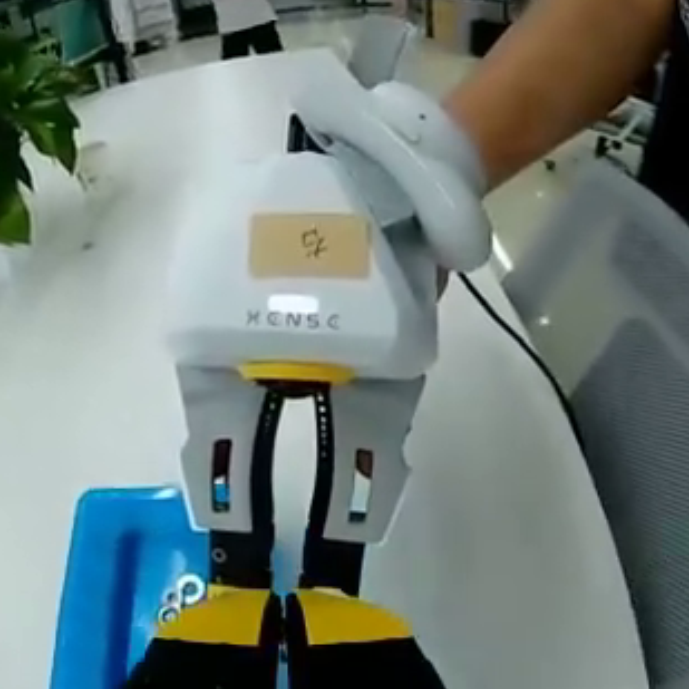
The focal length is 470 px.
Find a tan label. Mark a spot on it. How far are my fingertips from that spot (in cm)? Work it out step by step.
Where the fingertips would meet: pixel (293, 599), depth ≈ 11.6 cm
Tan label: pixel (293, 244), depth ≈ 9.6 cm
Forward = object depth − fingertip depth = 9.6 − 11.6 = -2.0 cm
Right of the fingertips ≈ -0.1 cm
Down from the fingertips ≈ -8.7 cm
Straight-line distance = √(forward² + right² + down²) = √((-2.0)² + (-0.1)² + (-8.7)²) = 8.9 cm
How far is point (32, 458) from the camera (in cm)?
36.8
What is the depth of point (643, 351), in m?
0.292
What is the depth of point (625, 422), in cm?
30.3
